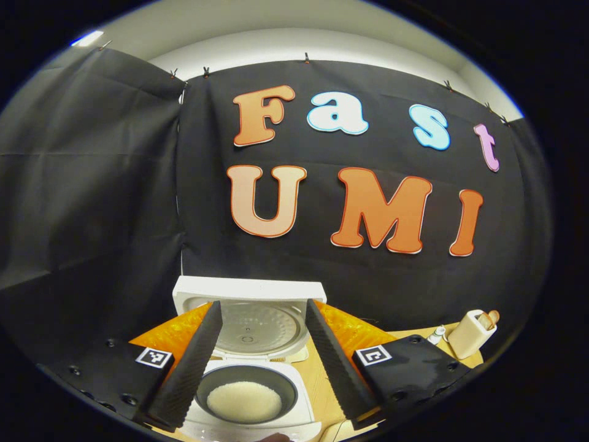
Let me know the depth of pixel (110, 316).
A) 65.6 cm
B) 16.9 cm
C) 26.6 cm
D) 41.7 cm
D) 41.7 cm
Let me know the depth of pixel (168, 162).
A) 250.2 cm
B) 77.4 cm
C) 139.2 cm
B) 77.4 cm
Let me know the depth of pixel (400, 109).
A) 29.8 cm
B) 58.8 cm
B) 58.8 cm
Let me know the depth of pixel (296, 306).
A) 27.1 cm
B) 8.0 cm
C) 18.0 cm
D) 12.0 cm
A) 27.1 cm
Let me know the depth of pixel (101, 179).
A) 23.0 cm
B) 71.5 cm
C) 40.5 cm
D) 126.2 cm
C) 40.5 cm
Let me know the depth of pixel (373, 174).
A) 45.4 cm
B) 32.3 cm
C) 89.3 cm
D) 63.7 cm
D) 63.7 cm
Checking: how far is pixel (296, 306) from pixel (373, 174)?
A) 56.5 cm
B) 109.5 cm
C) 29.1 cm
A) 56.5 cm
